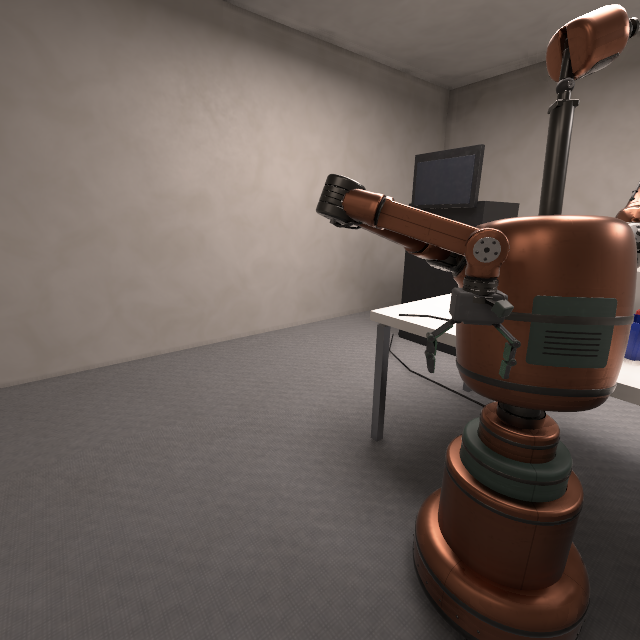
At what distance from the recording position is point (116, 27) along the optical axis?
2.434 m

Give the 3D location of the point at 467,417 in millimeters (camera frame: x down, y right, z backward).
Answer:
(620, 937, -2183)

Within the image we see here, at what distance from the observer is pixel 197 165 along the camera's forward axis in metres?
2.965

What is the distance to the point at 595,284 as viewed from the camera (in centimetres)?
76.8

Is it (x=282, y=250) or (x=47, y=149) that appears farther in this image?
(x=282, y=250)

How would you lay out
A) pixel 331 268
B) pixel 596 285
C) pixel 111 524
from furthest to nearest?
pixel 331 268
pixel 111 524
pixel 596 285

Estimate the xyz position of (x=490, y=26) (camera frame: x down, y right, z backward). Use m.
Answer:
(-2.681, 1.558, -3.139)

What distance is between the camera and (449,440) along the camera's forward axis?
76.95 inches

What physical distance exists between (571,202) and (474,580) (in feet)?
13.829

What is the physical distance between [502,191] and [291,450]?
423.7 centimetres

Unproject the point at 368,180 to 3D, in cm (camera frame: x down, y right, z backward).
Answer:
(-169.7, 59.0, -418.0)

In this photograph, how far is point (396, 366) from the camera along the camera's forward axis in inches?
115.36

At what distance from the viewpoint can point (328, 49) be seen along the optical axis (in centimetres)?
346.3

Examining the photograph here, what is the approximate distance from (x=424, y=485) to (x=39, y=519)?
5.470 feet

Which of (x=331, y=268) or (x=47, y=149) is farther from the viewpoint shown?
(x=331, y=268)

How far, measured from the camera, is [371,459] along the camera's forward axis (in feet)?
5.888

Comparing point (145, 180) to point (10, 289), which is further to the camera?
point (145, 180)

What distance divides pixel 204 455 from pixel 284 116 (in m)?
3.109

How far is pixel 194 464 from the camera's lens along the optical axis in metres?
1.747

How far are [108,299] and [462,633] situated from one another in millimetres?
2984

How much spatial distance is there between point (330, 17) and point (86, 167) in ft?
7.956

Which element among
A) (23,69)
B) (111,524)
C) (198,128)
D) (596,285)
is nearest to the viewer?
(596,285)

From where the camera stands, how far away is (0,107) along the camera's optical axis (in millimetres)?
2181
